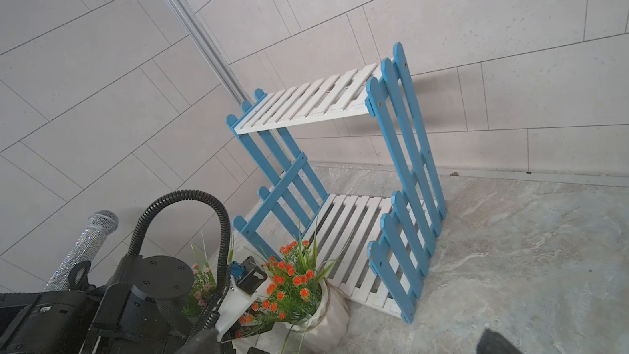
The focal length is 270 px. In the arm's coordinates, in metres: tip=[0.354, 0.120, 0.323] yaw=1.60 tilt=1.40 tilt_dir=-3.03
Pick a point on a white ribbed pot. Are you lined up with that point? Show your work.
White ribbed pot: at (325, 327)
Spot straight below the gripper: below the picture
Gap right in the picture ≈ -0.155 m
Gap up in the picture ≈ 0.156 m
Picture right, in the arm's axes = (cos(yaw), sin(yaw)) = (cos(1.60), sin(1.60)) = (-0.029, 1.000)
Picture up, in the arm's axes = (-sin(yaw), cos(yaw)) = (-1.000, -0.029)
Move = gap right × picture right + gap up × picture up = -0.155 × (-0.029, 1.000) + 0.156 × (-1.000, -0.029) = (-0.152, -0.160) m
New position = tip + move = (0.354, 0.120) + (-0.152, -0.160) = (0.202, -0.040) m
Distance to move = √((-0.152)² + (-0.160)²) = 0.221 m
Lined up (within 0.02 m)? 0.221 ≥ 0.02, so no
